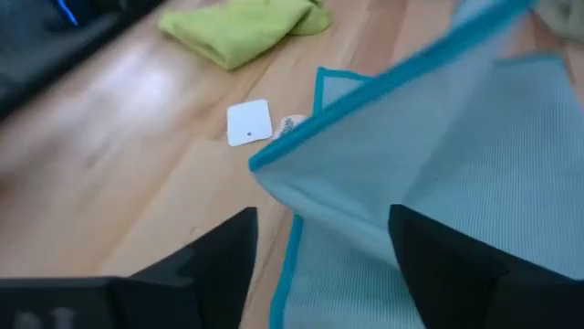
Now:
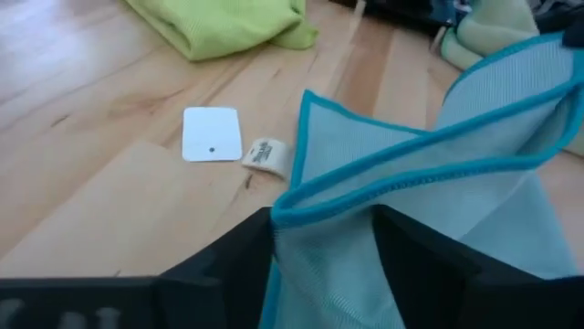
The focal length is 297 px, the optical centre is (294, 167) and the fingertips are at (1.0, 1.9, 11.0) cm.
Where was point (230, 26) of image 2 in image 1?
[252, 32]
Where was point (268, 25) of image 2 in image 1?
[284, 20]
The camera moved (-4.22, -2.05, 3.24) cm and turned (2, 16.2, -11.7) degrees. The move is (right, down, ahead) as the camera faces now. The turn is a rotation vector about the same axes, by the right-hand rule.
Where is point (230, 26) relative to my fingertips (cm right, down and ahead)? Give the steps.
Match in image 1: (252, 32)
Lens distortion: small
Without the rotation = (252, 32) rotated by (-2, -16.2, 11.7) degrees = (192, 21)
Disparity in x = 192 - 230 = -38 px
Pixels from centre = 192 - 294 = -102 px
Depth = (focal length * move right - pixels from centre * move ahead) / disparity = (297 * (-4.22) - (-102) * 3.24) / (-38) = (-1253.34 - (-330.48)) / (-38) = -922.86 / (-38) = 24.3 cm
Right of the camera = (x - centre x) * depth / focal length = (230 - 294) * 24.3 / 297 = -5.2 cm
Down from the camera = (y - centre y) * depth / focal length = (26 - 167) * 24.3 / 297 = -11.5 cm
Offset = (right, down, depth) - fingertips = (-5.2, -11.5, 24.3) - (1.0, 1.9, 11.0) = (-6.2, -13.4, 13.3) cm
If I closed now, would that point be between the fingertips? no
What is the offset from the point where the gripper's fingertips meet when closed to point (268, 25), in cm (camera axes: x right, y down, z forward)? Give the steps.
Match in image 1: (284, 20)
Lens distortion: small
Without the rotation = (284, 20) rotated by (-2, -16.2, 11.7) degrees = (229, 20)
Disparity in x = 229 - 268 = -39 px
Pixels from centre = 229 - 294 = -65 px
Depth = (focal length * move right - pixels from centre * move ahead) / disparity = (297 * (-4.22) - (-65) * 3.24) / (-39) = (-1253.34 - (-210.6)) / (-39) = -1042.74 / (-39) = 26.7 cm
Right of the camera = (x - centre x) * depth / focal length = (268 - 294) * 26.7 / 297 = -2.3 cm
Down from the camera = (y - centre y) * depth / focal length = (25 - 167) * 26.7 / 297 = -12.8 cm
Offset = (right, down, depth) - fingertips = (-2.3, -12.8, 26.7) - (1.0, 1.9, 11.0) = (-3.3, -14.7, 15.7) cm
If I closed now, would that point be between the fingertips? no
